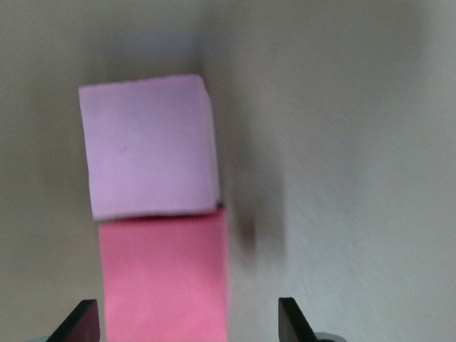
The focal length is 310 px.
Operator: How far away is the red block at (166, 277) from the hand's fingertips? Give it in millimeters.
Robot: about 29 mm
